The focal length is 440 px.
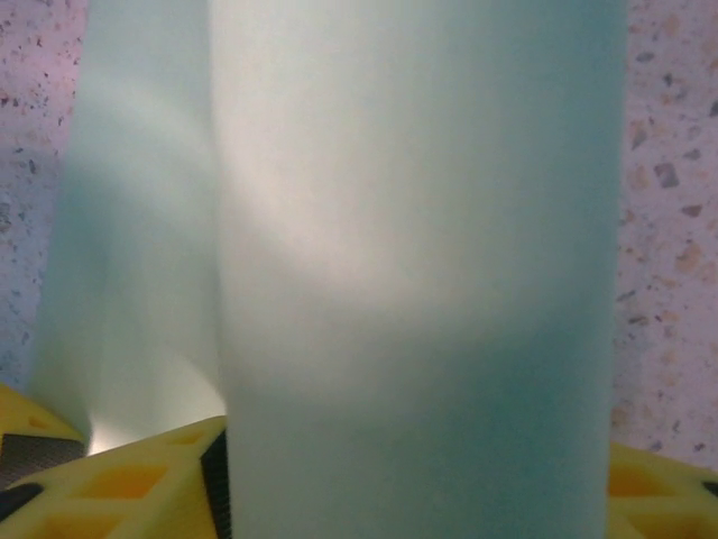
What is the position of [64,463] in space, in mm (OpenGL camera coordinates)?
(-89, -57, -130)

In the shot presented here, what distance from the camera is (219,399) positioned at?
116 mm

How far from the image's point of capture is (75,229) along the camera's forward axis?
0.120 meters

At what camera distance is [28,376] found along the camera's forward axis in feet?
0.445

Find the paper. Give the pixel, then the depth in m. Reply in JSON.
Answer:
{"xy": [415, 281], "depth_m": 0.051}

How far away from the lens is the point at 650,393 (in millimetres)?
85

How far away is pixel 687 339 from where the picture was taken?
0.082 m

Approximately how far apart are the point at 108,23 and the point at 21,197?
0.182ft

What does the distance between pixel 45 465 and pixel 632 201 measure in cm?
16.5

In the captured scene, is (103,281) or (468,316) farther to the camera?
(103,281)

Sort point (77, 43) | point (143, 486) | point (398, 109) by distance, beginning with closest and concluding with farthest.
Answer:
point (398, 109)
point (143, 486)
point (77, 43)

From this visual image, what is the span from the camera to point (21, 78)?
0.382 feet

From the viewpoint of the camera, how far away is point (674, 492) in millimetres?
60

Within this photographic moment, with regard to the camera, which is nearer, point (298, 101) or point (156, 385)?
point (298, 101)

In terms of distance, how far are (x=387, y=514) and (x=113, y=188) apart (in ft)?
0.343

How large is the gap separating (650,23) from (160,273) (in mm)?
118

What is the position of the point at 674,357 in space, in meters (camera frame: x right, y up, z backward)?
(0.060, -0.016, -0.083)

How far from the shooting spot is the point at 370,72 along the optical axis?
0.050 meters
